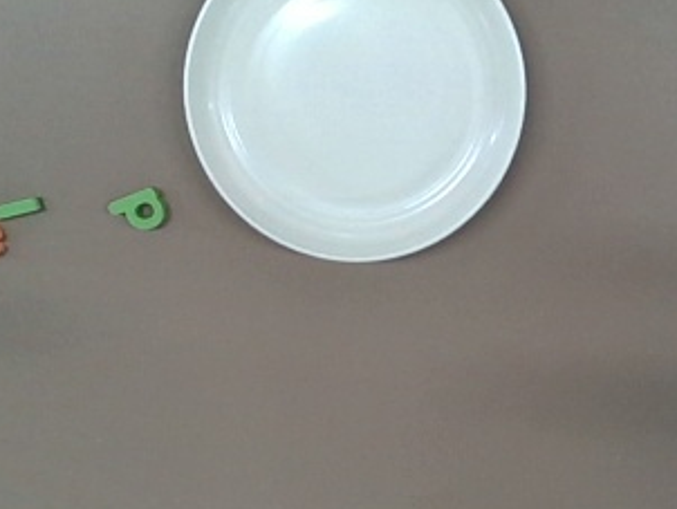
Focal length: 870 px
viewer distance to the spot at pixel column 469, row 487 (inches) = 23.1
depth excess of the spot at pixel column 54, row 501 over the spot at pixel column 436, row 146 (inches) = 3.6
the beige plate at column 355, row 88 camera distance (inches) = 20.6
